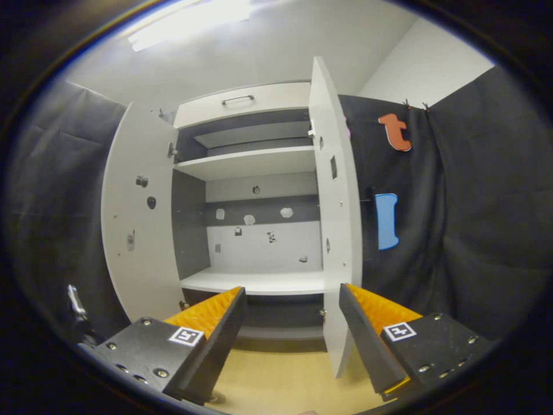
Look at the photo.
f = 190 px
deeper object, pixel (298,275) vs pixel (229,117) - Pixel (298,275).
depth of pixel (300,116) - 22 inches.
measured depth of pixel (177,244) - 22 inches.
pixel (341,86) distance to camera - 71 inches.
